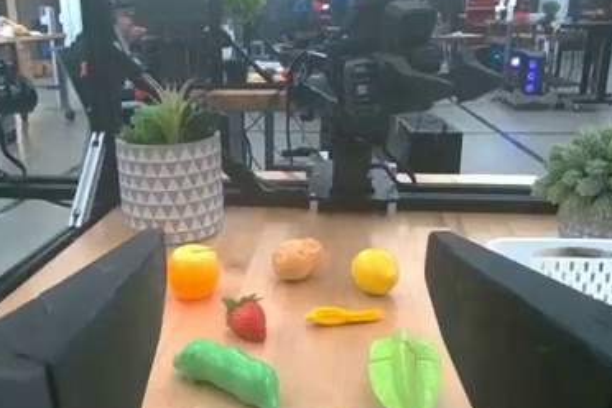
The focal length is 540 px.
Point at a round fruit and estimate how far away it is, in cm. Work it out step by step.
Location: (375, 267)
Endpoints: (352, 271), (398, 271)
Size in the image = 398 - 352 = 46 px
True size ≈ 4.3 cm
Distance = focal length · true size / size in the image = 540 · 4.3 / 46 = 50.5 cm
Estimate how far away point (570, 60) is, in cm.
494.2
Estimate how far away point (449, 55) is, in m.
0.605
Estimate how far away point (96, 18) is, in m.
0.751
